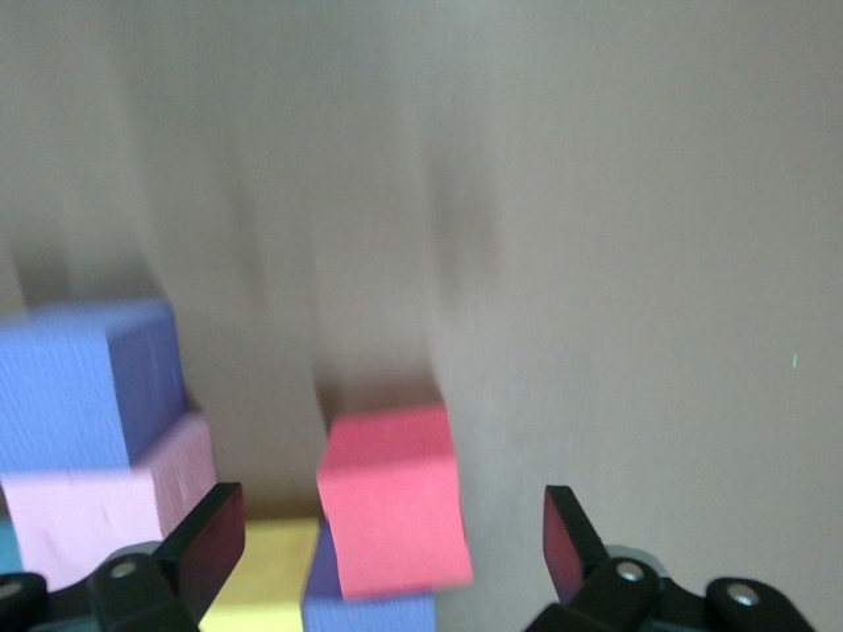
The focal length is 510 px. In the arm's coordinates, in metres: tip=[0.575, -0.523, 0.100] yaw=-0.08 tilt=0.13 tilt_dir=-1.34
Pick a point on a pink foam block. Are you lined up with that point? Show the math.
Pink foam block: at (387, 481)
Going straight down, the gripper lands at: (397, 397)
Error right in the image ≈ -0.003 m
Error up in the image ≈ -0.012 m
Image right, in the arm's axes = (cos(yaw), sin(yaw)) = (cos(-0.08), sin(-0.08)) = (0.997, -0.080)
Image up, in the arm's axes = (-sin(yaw), cos(yaw)) = (0.080, 0.997)
Move = error right × image right + error up × image up = -0.003 × (0.997, -0.080) + (-0.012) × (0.080, 0.997) = (-0.004, -0.012) m
Goal = tip + move = (0.575, -0.523) + (-0.004, -0.012) = (0.571, -0.535) m
Length of the move = √((-0.004)² + (-0.012)²) = 0.013 m
Lined up (within 0.02 m)? 0.013 < 0.02, so yes
